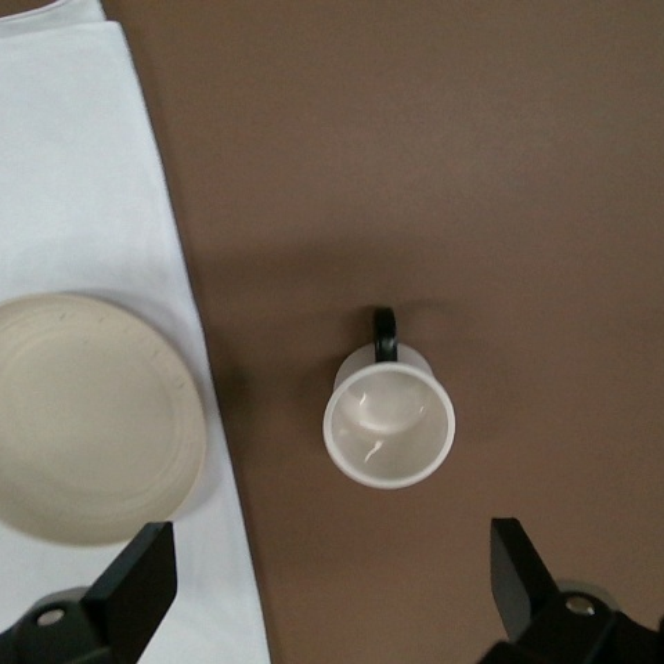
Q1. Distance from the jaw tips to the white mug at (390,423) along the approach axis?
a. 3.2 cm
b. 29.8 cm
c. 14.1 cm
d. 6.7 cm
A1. b

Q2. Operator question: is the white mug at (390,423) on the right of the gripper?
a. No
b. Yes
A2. b

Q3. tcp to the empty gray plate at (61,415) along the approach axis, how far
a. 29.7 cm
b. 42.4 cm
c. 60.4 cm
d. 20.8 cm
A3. a

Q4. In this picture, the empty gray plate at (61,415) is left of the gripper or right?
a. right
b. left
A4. b

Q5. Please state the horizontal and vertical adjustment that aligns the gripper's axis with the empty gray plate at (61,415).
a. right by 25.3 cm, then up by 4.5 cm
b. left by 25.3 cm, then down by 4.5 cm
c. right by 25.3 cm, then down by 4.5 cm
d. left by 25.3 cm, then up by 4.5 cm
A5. b

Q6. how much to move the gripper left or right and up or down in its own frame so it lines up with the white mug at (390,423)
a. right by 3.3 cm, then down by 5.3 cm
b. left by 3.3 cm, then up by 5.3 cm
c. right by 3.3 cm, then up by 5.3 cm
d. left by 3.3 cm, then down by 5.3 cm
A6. a

